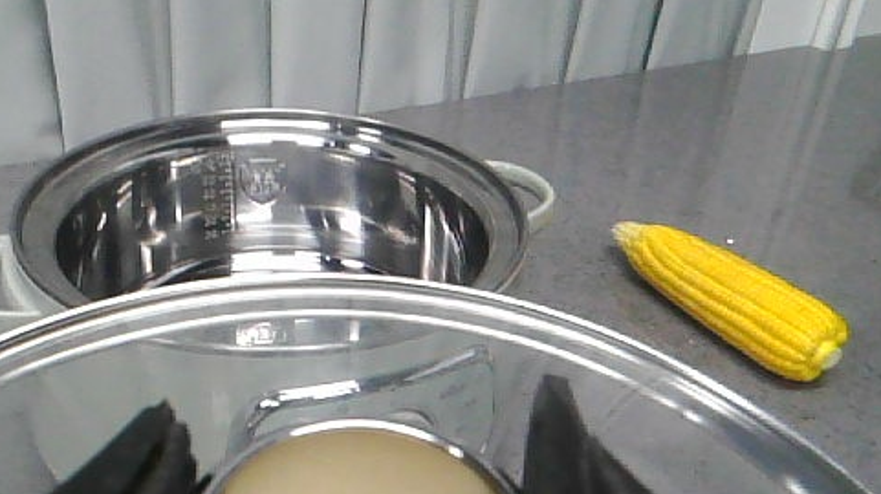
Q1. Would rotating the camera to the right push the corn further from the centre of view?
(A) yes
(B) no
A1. (B)

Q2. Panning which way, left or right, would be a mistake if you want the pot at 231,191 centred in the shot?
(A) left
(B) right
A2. (B)

